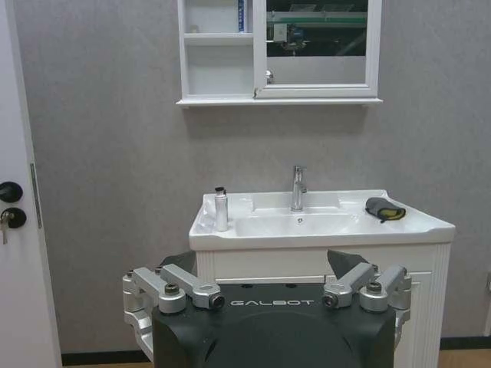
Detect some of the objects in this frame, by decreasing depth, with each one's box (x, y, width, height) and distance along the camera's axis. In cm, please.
- silver faucet: [291, 166, 16, 46], 123.3 cm
- white mirror cabinet: [178, 0, 204, 107], 119.7 cm
- white door: [253, 0, 129, 99], 114.9 cm
- dark gray cloth: [366, 197, 40, 26], 112.4 cm
- white bottle: [215, 187, 14, 45], 98.7 cm
- white sink cabinet: [189, 190, 266, 178], 84.9 cm
- white door: [0, 0, 61, 368], 80.6 cm
- silver key: [0, 212, 15, 33], 72.7 cm

